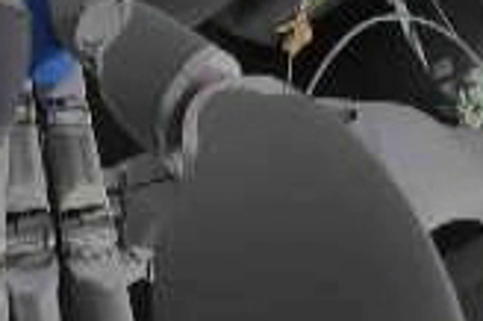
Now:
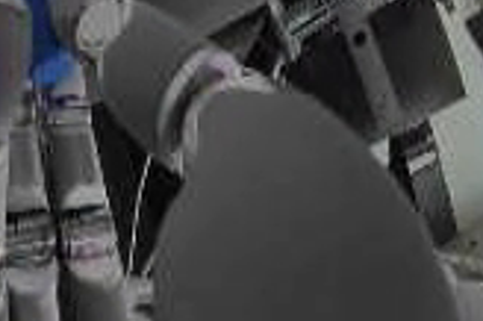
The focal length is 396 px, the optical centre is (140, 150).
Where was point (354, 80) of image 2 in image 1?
out of view
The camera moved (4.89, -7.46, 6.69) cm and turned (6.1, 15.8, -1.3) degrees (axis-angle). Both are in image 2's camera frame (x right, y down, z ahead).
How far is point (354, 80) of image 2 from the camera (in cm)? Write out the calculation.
In image 1: out of view, so can't triangulate
Depth by eye ≈ 103.5 cm
